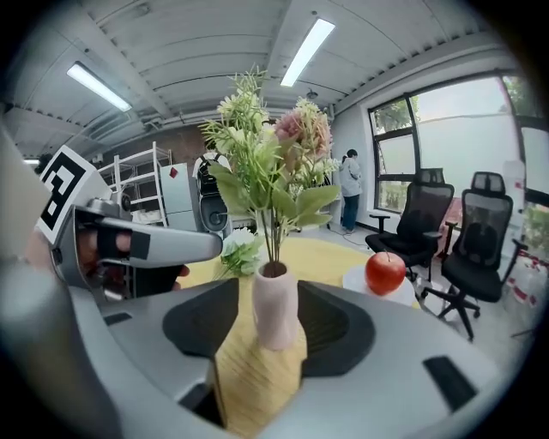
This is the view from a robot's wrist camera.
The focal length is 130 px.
(1) The point at (352, 190) is how far from the vase at (277, 306)? (in m) Digits only.
Solution: 2.54
(2) Distance of the point at (366, 231) from the lens? (in m) Digits only.
Solution: 2.17
(3) Estimate the real-world distance between the point at (366, 231) and the point at (349, 168). (in m) Digits only.
Solution: 1.24
(4) Can you tell how far the vase at (277, 306) is from the camera? (in m) Digits only.
Solution: 0.12
(5) Straight-line distance, the point at (327, 248) to the point at (362, 195)? (in m) Digits only.
Solution: 2.63
